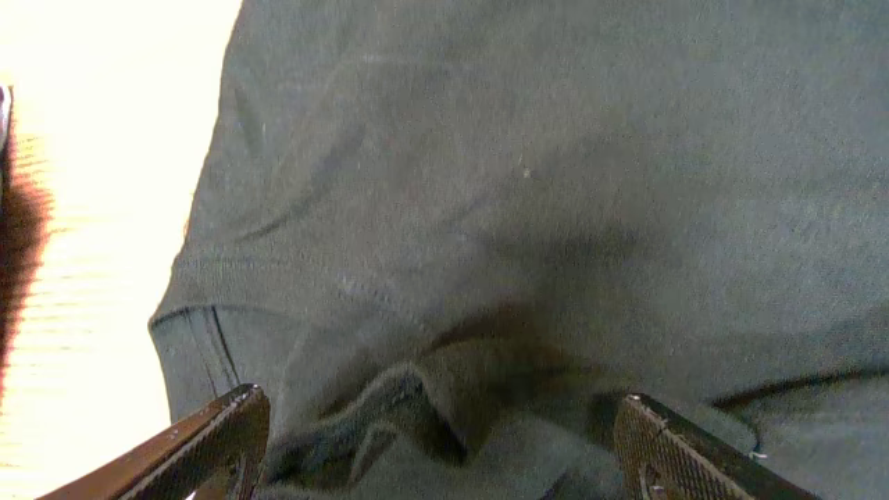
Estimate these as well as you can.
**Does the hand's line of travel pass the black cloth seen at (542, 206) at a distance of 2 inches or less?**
Yes

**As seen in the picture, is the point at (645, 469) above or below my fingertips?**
Below

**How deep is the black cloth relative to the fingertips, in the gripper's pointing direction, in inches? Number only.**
3.2

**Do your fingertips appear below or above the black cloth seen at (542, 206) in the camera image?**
Below

